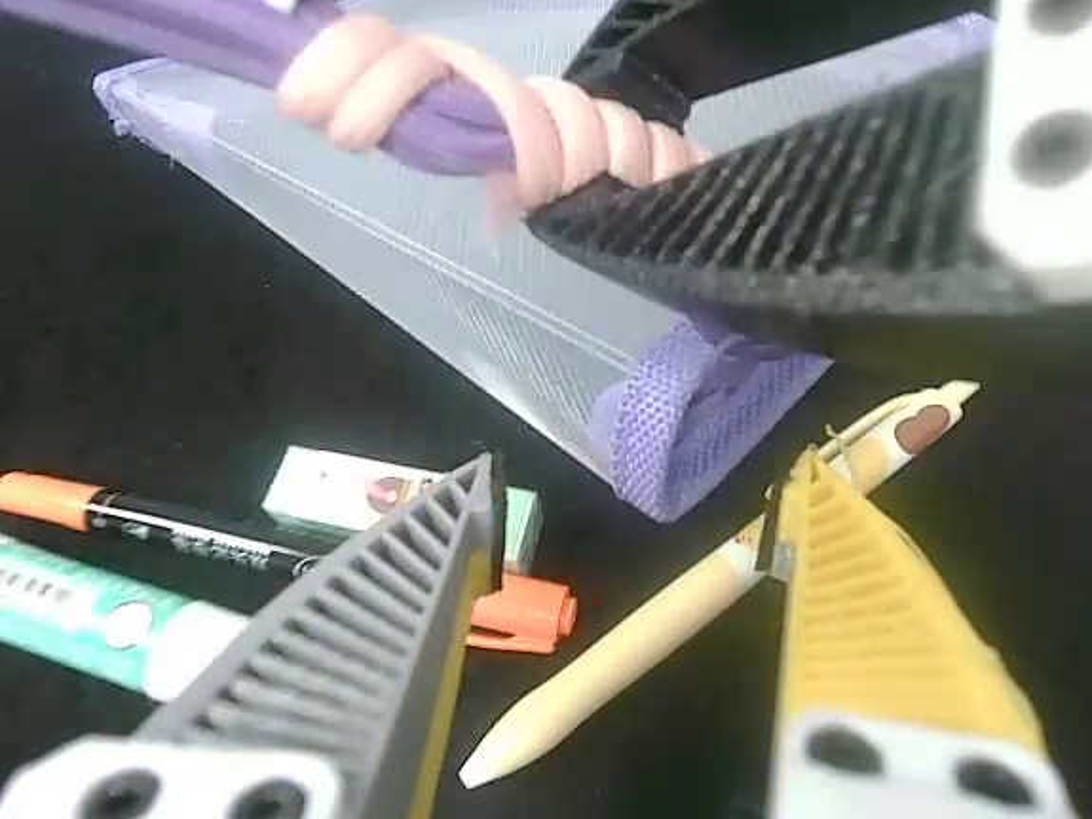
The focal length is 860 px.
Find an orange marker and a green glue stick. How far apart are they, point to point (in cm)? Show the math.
Orange marker: at (534, 610), depth ≈ 17.6 cm
Green glue stick: at (111, 628), depth ≈ 17.6 cm
Gap in the image plane ≈ 8.6 cm
Depth gap = 17.6 - 17.6 = 0.0 cm
Distance = sqrt(gap in the image plane^2 + depth gap^2) = sqrt(8.6^2 + 0.0^2) = 8.6 cm
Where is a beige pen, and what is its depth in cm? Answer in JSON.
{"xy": [897, 430], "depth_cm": 19.2}
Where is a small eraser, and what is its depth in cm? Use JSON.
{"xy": [331, 491], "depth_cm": 20.2}
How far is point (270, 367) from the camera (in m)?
0.243
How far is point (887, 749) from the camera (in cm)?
7.2
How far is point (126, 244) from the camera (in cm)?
27.7
